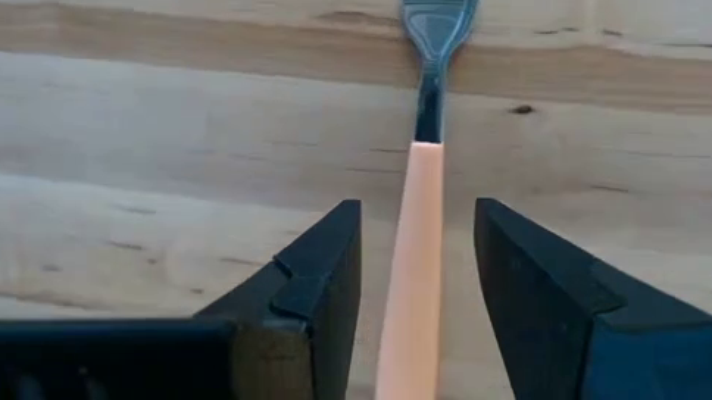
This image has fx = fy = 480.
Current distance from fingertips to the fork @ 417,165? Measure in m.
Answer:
The fork @ 417,165 sits 0.047m from the gripper's fingertips.
